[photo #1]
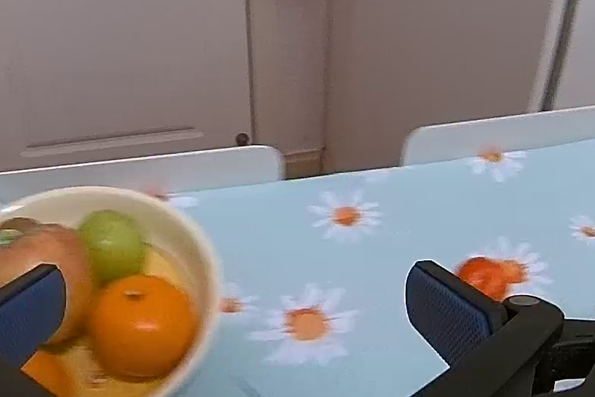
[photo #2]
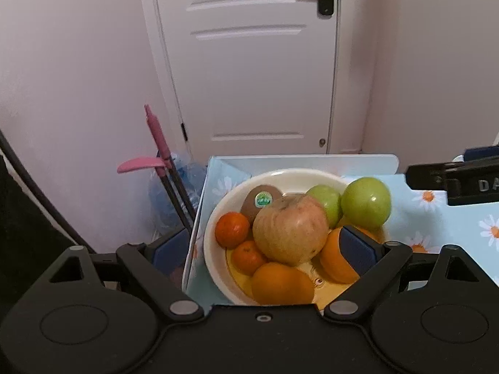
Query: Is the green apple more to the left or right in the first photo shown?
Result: left
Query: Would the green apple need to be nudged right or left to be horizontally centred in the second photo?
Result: left
